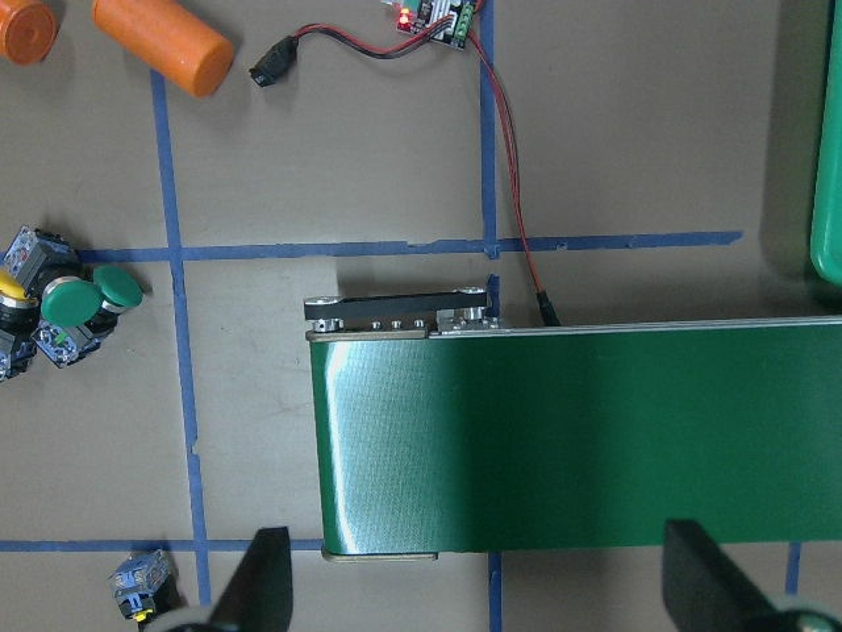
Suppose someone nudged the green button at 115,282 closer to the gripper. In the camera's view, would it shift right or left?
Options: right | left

right

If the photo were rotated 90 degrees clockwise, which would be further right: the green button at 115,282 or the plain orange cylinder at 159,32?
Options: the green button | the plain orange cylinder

the plain orange cylinder

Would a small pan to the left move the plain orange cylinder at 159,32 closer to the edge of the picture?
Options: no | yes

no

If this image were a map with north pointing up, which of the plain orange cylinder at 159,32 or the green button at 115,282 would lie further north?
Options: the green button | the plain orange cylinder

the plain orange cylinder

